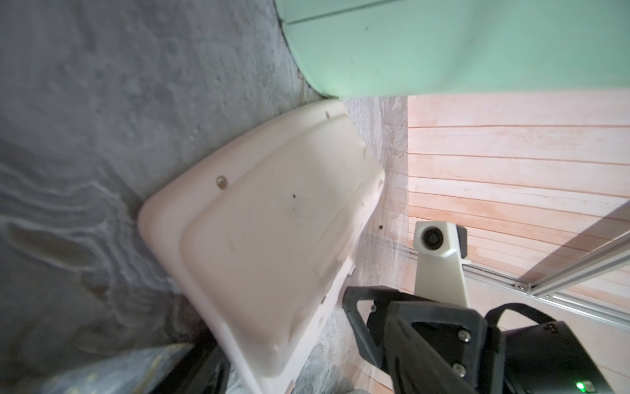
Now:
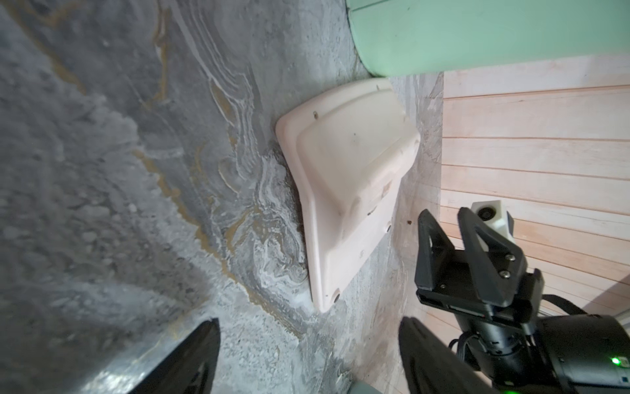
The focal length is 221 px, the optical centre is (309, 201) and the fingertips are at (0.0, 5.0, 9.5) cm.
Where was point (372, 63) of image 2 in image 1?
[323, 86]
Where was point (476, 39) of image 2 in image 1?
[460, 71]
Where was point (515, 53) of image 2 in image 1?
[508, 86]
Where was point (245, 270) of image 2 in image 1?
out of view
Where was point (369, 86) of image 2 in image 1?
[315, 115]
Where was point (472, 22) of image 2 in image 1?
[456, 52]
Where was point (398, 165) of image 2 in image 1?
[358, 224]
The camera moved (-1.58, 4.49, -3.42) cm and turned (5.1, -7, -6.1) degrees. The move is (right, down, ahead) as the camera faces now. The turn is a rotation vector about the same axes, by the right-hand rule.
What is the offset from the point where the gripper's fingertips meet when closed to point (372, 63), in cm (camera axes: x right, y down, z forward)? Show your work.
In image 1: (323, 86)
Lens distortion: small, but non-square pixels can throw off triangulation
Estimated depth ≈ 14.9 cm
Right of the camera ≈ 4.3 cm
Down from the camera ≈ -8.7 cm
Offset = (right, down, depth) - fingertips = (4.3, -8.7, 14.9) - (0.0, 5.0, 9.5) = (4.3, -13.7, 5.4) cm
If I closed now, would that point be between the fingertips? no
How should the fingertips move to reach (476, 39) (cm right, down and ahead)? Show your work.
In image 1: (460, 71)
Lens distortion: small
Without the rotation = (460, 71) rotated by (-5.1, 7, 6.1) degrees = (508, 104)
Disparity in y = 104 - 39 = 65 px
Pixels from centre = 104 - 201 = -97 px
Depth = (focal length × move down - pixels from centre × move ahead) / disparity = (221 × 4.49 - (-97) × (-3.42)) / 65 = (992.29 - 331.74) / 65 = 660.55 / 65 = 10.2 cm
Right of the camera ≈ 7.8 cm
Down from the camera ≈ -7.0 cm
Offset = (right, down, depth) - fingertips = (7.8, -7.0, 10.2) - (0.0, 5.0, 9.5) = (7.8, -12.0, 0.7) cm
If I closed now, would that point be between the fingertips? no
